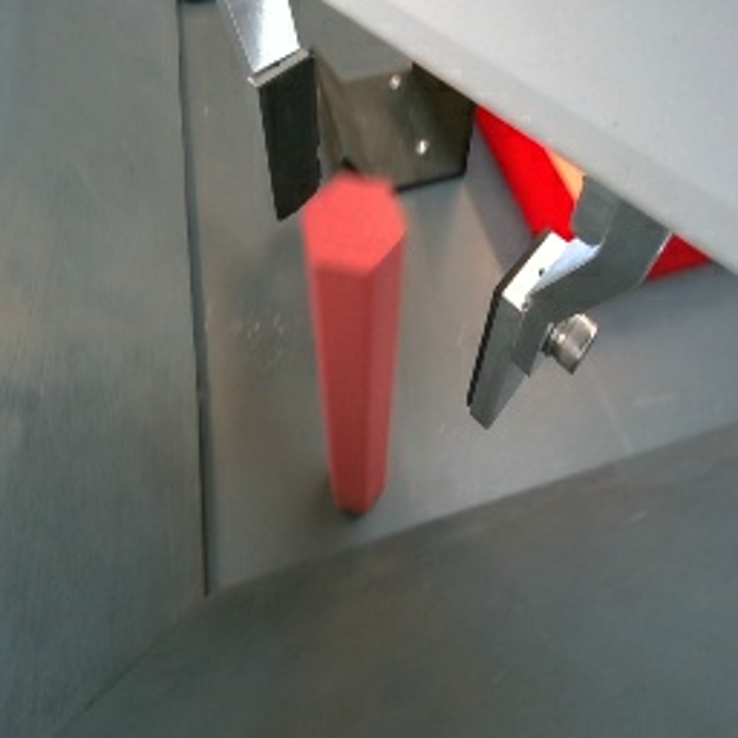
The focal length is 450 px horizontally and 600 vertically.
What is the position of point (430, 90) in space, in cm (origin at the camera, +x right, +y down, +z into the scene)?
(6.2, -18.3, 39.4)

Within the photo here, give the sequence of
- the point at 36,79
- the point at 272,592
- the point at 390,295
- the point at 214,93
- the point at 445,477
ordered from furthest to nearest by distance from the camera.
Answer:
the point at 214,93 → the point at 36,79 → the point at 445,477 → the point at 272,592 → the point at 390,295

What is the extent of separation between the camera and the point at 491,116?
379mm

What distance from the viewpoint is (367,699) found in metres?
0.147

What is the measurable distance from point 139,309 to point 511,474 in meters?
0.235

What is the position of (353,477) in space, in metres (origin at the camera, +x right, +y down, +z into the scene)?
(-0.004, 0.040, 0.222)

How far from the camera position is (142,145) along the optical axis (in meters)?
0.341

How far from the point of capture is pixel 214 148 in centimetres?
39.3

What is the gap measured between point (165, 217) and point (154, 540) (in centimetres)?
18.4

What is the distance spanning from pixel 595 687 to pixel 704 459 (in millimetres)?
157

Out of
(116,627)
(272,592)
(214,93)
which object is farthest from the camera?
(214,93)

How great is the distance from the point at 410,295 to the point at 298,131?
17.8cm

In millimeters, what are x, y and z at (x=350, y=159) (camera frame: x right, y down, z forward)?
(-8, -117, 335)

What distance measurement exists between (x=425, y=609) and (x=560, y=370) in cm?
16.9

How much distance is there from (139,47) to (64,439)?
0.311 metres

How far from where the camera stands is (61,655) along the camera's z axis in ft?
0.578

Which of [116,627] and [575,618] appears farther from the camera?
[116,627]

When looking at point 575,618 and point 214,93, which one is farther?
point 214,93

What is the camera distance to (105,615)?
19.2 centimetres

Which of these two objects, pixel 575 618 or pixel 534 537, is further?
pixel 534 537

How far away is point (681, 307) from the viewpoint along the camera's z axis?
12.37 inches

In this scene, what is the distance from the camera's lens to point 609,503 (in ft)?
0.723

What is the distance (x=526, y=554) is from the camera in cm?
19.9
